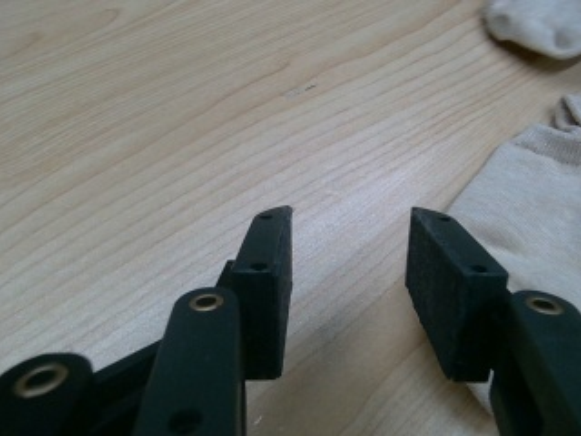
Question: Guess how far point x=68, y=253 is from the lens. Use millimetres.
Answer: About 142 millimetres

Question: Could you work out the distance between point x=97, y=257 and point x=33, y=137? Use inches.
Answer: About 2.7 inches

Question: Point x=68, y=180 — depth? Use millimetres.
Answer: About 159 millimetres

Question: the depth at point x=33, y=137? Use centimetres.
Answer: About 17.1 centimetres

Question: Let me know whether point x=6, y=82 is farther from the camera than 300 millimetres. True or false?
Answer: False

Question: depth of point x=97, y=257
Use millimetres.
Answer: About 141 millimetres

